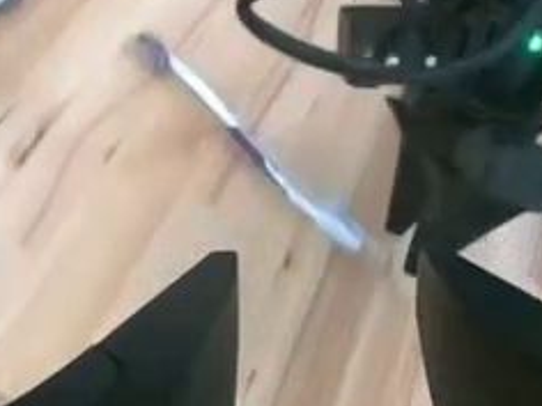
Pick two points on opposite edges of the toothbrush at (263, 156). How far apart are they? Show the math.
Real span ≈ 19.1 cm
Edge pixels: (135, 38), (361, 247)
Span in the image = √((361 − 135)² + (247 − 38)²) = 308 px
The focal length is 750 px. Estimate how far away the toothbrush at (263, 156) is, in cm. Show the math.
Distance = focal length × real span / span in the image = 750 × 19.1 / 308 = 46.5 cm
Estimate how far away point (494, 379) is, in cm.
8.0
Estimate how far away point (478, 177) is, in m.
0.312
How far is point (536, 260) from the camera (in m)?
0.541
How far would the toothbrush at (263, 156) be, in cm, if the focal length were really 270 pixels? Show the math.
Distance = focal length × real span / span in the image = 270 × 19.1 / 308 = 16.7 cm
